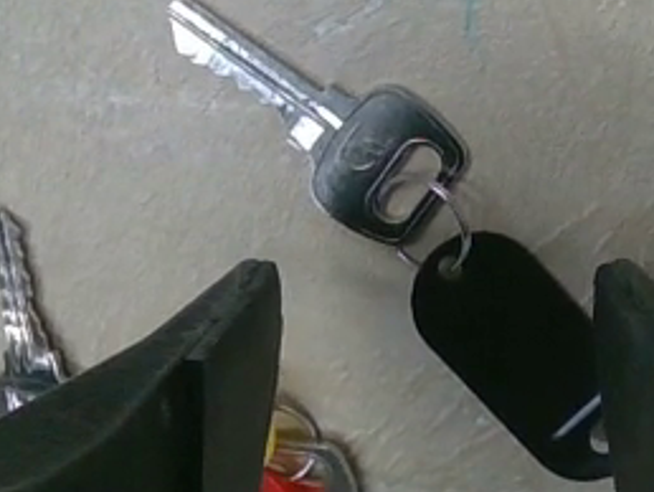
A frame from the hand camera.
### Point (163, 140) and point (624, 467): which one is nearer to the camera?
point (624, 467)

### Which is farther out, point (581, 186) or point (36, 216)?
point (36, 216)

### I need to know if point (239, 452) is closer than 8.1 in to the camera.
Yep

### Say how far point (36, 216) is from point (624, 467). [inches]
4.4

